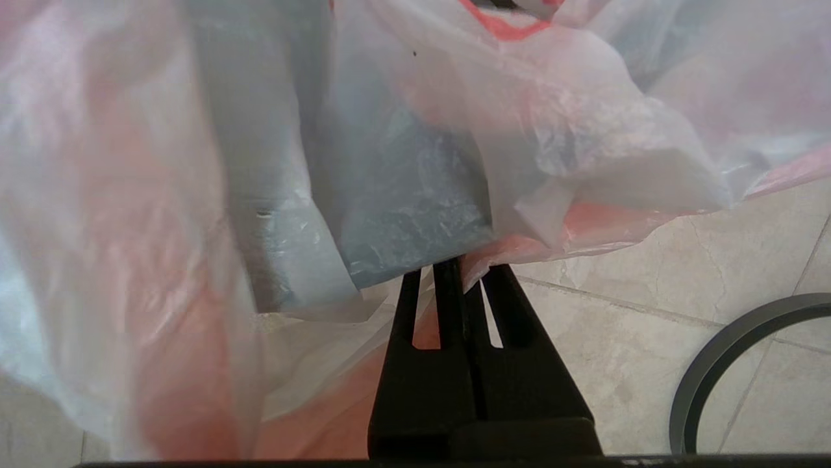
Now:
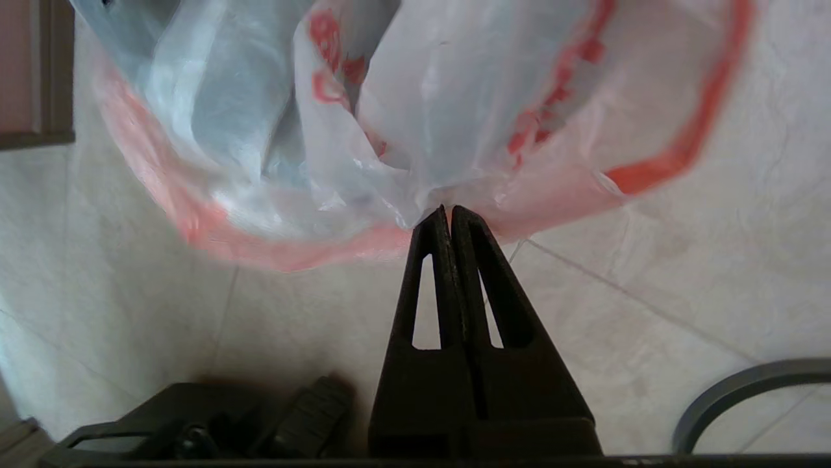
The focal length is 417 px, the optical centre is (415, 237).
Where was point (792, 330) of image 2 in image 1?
[741, 283]
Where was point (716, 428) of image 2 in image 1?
[705, 407]
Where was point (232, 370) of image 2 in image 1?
out of view
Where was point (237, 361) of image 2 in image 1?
out of view
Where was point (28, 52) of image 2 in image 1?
out of view
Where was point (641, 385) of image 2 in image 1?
[625, 390]
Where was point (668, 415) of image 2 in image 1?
[659, 412]
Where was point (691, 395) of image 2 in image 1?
[674, 382]
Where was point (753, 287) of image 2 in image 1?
[698, 251]
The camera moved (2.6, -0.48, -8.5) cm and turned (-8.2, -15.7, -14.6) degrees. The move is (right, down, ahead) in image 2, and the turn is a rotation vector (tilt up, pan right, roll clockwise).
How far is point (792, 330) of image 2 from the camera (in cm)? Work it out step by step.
Match in image 1: (741, 283)
Lens distortion: too large to triangulate
Depth by eye ≈ 36.9 cm
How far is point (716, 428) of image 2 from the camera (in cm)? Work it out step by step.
Match in image 1: (705, 407)
Lens distortion: small
Without the rotation = (705, 407) rotated by (8.2, 15.7, 14.6) degrees = (826, 468)
Shift in x = 826 - 716 = 110 px
Pixels from centre = 826 - 415 = 411 px
Depth = (focal length × move right - pixels from centre × move ahead) / shift = (417 × 2.6 - 411 × (-8.5)) / 110 = (1084.2 - (-3493.5)) / 110 = 4577.7 / 110 = 41.6 cm
